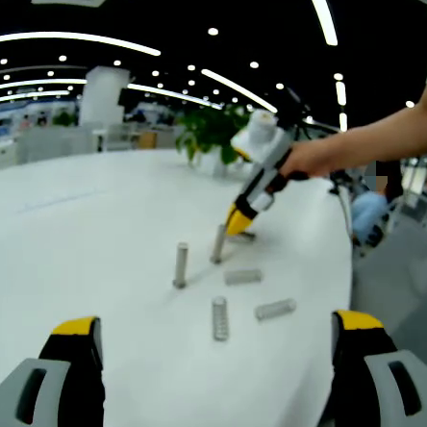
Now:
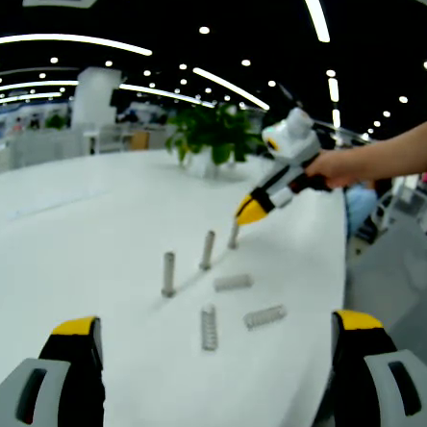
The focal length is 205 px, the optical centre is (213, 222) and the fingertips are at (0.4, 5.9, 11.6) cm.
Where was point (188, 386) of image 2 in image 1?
[199, 376]
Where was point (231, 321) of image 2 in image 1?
[242, 313]
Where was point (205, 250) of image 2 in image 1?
[216, 244]
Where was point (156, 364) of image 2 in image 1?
[166, 355]
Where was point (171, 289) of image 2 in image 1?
[183, 281]
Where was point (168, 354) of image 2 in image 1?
[179, 345]
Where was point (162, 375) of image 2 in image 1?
[171, 366]
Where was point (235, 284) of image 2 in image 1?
[245, 278]
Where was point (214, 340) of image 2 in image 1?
[225, 331]
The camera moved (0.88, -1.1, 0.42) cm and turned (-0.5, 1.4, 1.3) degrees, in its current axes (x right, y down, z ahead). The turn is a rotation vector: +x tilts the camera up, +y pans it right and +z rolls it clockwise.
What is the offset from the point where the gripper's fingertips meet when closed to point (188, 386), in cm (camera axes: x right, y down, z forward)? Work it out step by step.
Same point in image 1: (199, 376)
Lens distortion: too large to triangulate
Depth by eye: about 13.3 cm
Right of the camera: about -2.1 cm
Down from the camera: about 13.9 cm
Offset = (right, down, depth) - fingertips = (-2.1, 13.9, 13.3) - (0.4, 5.9, 11.6) = (-2.5, 8.0, 1.7) cm
If I closed now, would that point be between the fingertips? no
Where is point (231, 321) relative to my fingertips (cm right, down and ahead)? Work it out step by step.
Same point in image 1: (242, 313)
Lens distortion: too large to triangulate
Depth by eye: about 20.9 cm
Right of the camera: about 2.0 cm
Down from the camera: about 11.0 cm
Offset = (right, down, depth) - fingertips = (2.0, 11.0, 20.9) - (0.4, 5.9, 11.6) = (1.6, 5.1, 9.3) cm
If I closed now, would that point be between the fingertips? no
